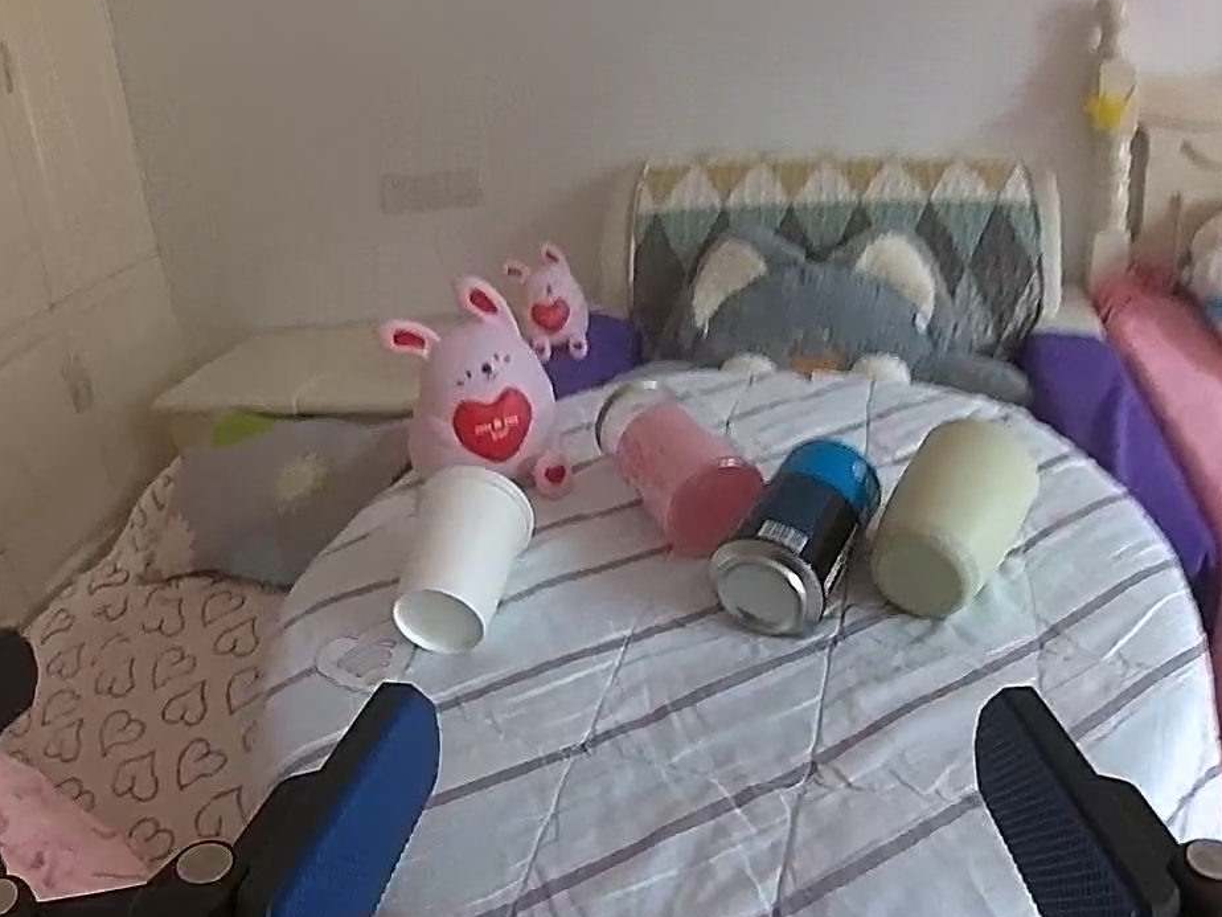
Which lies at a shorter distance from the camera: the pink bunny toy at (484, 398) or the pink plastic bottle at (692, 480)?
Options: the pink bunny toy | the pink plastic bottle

the pink plastic bottle

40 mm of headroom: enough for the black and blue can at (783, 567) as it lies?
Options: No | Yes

No

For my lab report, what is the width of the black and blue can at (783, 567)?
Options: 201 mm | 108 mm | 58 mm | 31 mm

58 mm

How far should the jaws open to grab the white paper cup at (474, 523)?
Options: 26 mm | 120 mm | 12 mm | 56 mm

56 mm

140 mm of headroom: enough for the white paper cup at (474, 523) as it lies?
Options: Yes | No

Yes

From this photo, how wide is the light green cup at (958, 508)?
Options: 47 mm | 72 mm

72 mm

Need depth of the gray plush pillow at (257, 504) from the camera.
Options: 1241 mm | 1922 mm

1241 mm

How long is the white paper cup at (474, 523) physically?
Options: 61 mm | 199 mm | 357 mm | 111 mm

111 mm

